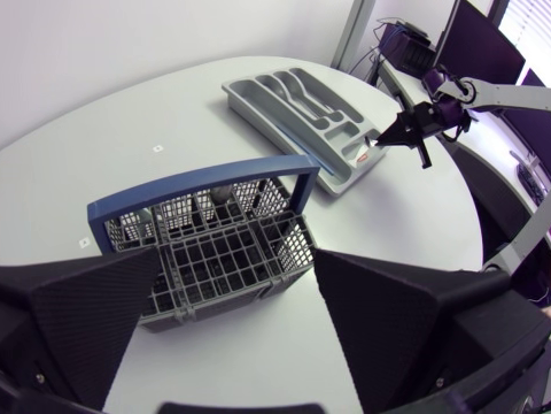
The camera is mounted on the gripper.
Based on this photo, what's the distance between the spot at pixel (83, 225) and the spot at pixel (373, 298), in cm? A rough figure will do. 44 centimeters.
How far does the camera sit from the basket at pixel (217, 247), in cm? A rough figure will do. 27 centimeters.
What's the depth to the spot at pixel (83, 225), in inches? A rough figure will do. 13 inches.
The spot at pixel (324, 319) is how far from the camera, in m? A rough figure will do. 0.37 meters.
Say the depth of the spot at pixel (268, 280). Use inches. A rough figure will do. 10 inches.
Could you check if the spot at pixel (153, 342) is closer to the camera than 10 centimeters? No.
